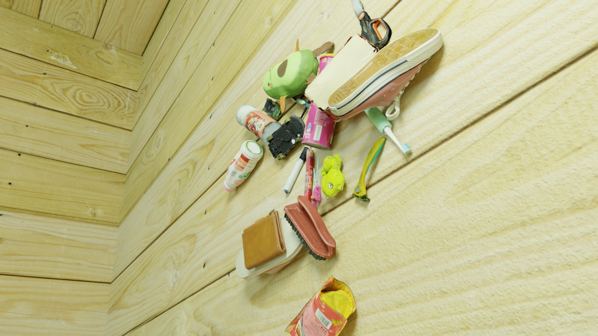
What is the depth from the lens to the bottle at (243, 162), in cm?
130.8
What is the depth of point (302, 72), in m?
1.088
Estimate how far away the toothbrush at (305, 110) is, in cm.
110.3
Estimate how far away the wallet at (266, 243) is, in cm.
102.0
